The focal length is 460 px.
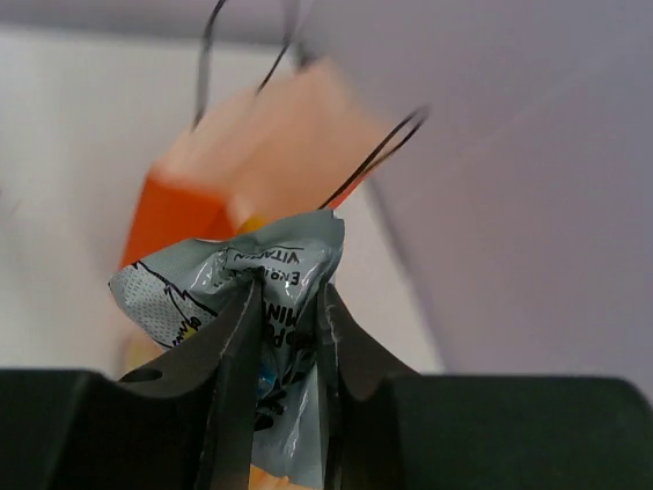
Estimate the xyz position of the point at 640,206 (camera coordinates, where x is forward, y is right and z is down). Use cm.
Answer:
(44.8, 30.7, -3.7)

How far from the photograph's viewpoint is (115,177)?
1.805ft

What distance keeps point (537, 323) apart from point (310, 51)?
597mm

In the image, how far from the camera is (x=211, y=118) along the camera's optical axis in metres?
0.335

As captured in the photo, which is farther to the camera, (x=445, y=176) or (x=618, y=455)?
(x=445, y=176)

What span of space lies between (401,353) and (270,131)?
369mm

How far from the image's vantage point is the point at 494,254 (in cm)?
59.4

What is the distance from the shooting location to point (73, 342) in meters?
0.459

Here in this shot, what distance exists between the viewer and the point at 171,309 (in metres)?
0.145

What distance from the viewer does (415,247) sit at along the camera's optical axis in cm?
71.3

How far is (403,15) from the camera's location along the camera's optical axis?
644 millimetres

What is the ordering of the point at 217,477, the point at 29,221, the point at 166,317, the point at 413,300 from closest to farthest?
the point at 217,477
the point at 166,317
the point at 29,221
the point at 413,300

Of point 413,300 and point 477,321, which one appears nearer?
point 477,321

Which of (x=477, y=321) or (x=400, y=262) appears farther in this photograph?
(x=400, y=262)

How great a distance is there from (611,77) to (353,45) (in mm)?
404

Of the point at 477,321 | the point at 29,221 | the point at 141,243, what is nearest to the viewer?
the point at 141,243

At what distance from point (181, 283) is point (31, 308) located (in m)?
0.407

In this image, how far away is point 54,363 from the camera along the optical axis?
444mm

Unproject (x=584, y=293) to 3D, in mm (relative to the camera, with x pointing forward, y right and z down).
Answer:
(507, 284, 54)

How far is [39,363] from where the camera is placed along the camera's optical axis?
43.8cm

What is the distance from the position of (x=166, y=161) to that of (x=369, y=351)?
25.8 cm

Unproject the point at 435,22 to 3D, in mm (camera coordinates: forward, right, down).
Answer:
(602, 145, -296)

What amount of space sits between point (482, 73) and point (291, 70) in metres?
0.343
